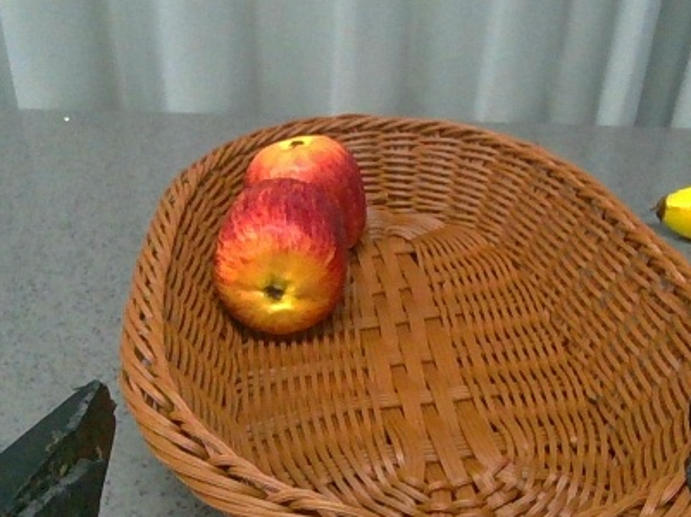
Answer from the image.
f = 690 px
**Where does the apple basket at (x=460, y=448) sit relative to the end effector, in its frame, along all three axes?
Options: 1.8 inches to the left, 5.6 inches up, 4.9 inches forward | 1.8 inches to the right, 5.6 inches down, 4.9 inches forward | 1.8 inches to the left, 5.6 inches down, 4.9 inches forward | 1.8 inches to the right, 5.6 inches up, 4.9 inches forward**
1.8 inches to the right, 5.6 inches down, 4.9 inches forward

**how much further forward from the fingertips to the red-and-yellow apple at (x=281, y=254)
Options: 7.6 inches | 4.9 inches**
7.6 inches

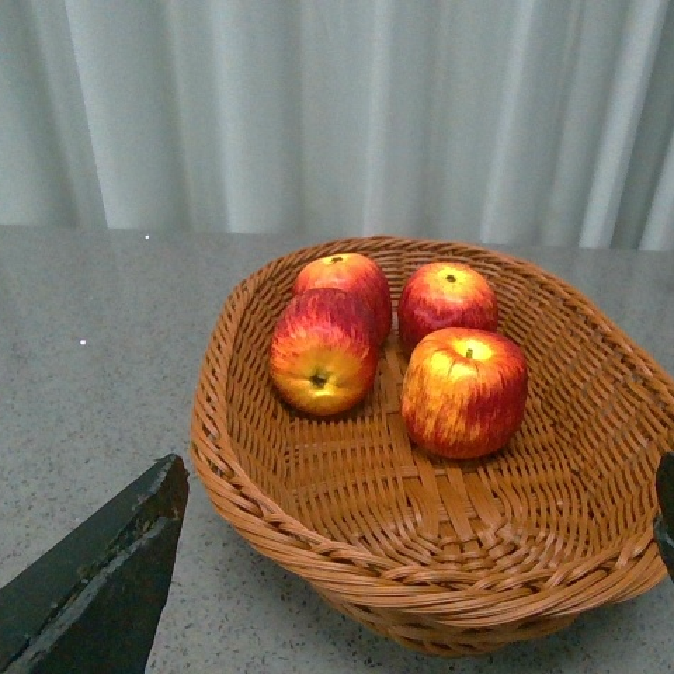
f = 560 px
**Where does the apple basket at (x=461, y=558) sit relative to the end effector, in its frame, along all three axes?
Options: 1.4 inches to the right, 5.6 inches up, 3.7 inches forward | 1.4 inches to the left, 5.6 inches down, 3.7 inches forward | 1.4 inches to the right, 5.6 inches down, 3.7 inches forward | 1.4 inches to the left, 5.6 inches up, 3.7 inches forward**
1.4 inches to the right, 5.6 inches down, 3.7 inches forward

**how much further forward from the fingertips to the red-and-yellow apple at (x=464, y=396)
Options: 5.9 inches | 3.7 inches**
5.9 inches

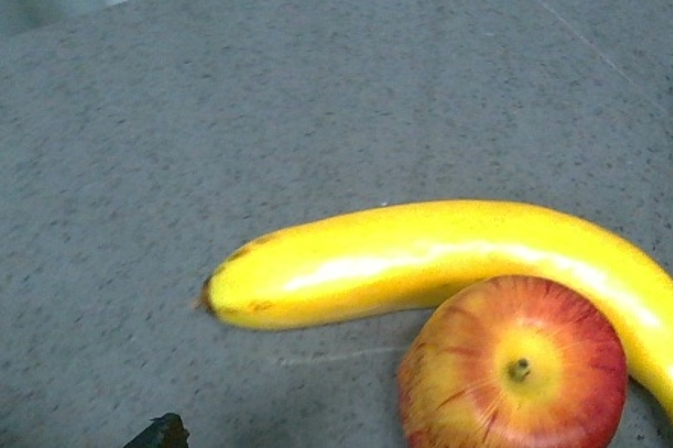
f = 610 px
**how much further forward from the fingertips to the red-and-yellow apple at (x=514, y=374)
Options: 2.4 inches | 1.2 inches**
2.4 inches

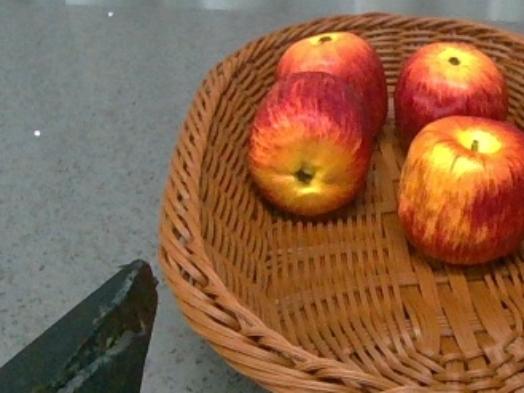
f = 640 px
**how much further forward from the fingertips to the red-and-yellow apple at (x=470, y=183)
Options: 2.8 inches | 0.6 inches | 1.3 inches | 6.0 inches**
6.0 inches

